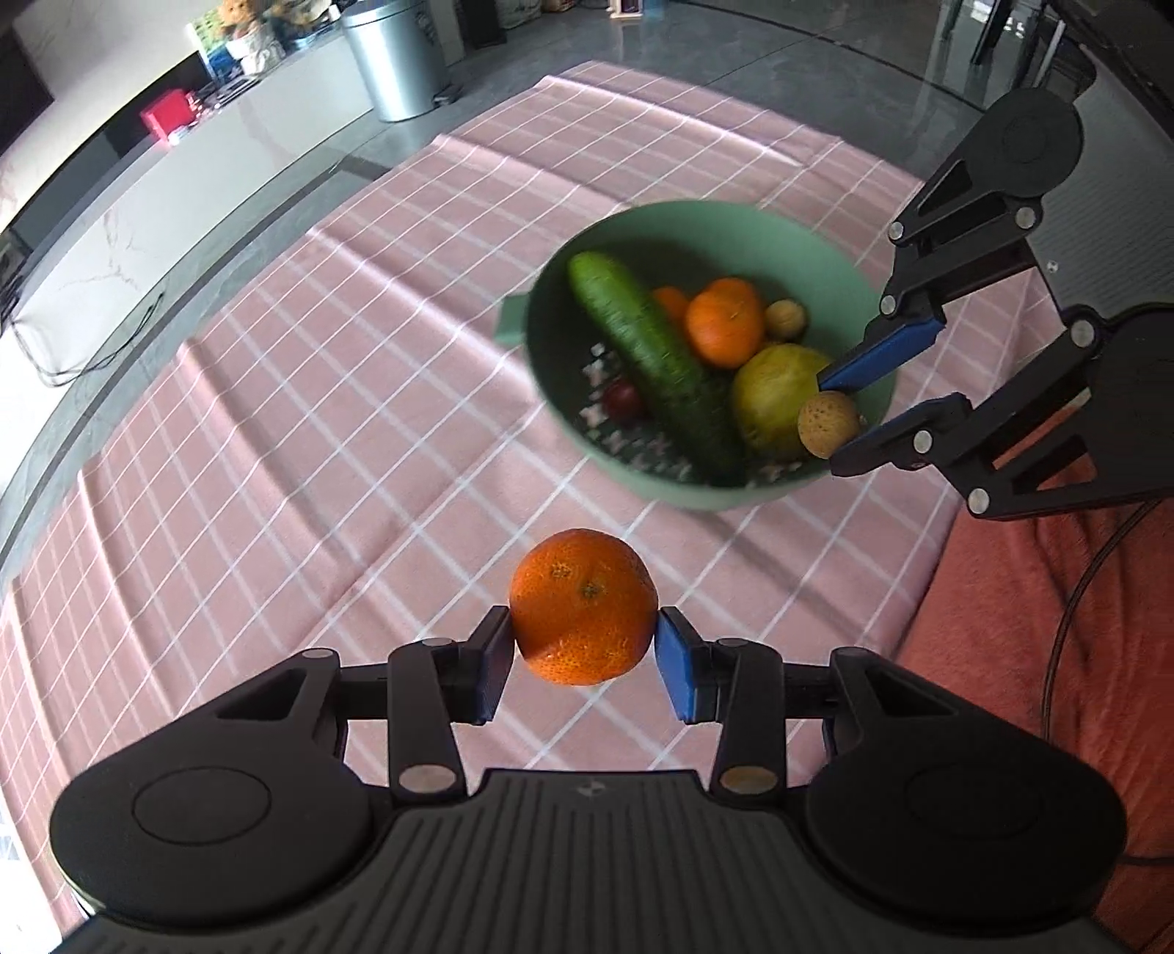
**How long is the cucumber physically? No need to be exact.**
Approx. 6 in.

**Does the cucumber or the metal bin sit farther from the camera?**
The metal bin.

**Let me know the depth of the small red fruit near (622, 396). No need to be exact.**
Approx. 12 in.

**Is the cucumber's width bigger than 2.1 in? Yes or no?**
No.

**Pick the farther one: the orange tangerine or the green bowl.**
The green bowl.

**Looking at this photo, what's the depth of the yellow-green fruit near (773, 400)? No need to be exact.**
Approx. 11 in.

